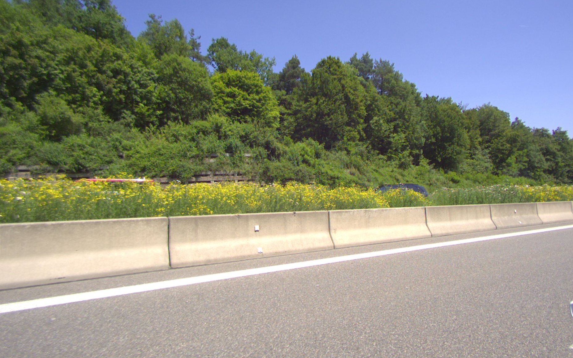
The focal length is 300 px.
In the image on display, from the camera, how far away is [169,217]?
17.6 feet

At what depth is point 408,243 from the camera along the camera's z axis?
23.7 feet

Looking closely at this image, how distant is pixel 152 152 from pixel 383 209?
23.8m

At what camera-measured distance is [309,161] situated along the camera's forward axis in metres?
35.9

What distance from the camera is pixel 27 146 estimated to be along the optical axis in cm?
2258

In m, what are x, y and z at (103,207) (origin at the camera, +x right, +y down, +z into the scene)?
(-3.15, 0.48, 5.25)

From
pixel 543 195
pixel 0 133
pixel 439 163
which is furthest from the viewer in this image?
pixel 439 163

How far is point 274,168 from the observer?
3220cm

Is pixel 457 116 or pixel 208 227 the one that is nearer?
pixel 208 227

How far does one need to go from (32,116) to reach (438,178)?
2082 inches

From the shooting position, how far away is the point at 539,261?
19.1 feet

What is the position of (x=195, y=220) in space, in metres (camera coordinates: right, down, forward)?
(-1.67, 0.73, 5.57)

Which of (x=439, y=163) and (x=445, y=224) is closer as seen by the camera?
(x=445, y=224)

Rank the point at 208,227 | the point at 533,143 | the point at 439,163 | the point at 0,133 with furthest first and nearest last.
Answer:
the point at 533,143 > the point at 439,163 > the point at 0,133 > the point at 208,227

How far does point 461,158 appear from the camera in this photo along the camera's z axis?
5559 cm

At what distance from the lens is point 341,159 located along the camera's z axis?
40571mm

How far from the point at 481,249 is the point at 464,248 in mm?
329

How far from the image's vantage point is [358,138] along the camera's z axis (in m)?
51.1

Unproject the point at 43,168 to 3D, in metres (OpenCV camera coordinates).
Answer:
(-17.98, -0.75, 22.66)

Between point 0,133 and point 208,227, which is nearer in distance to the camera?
point 208,227

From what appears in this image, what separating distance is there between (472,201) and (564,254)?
5331 mm

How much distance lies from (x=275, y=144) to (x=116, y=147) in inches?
600

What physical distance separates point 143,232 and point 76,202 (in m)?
1.27
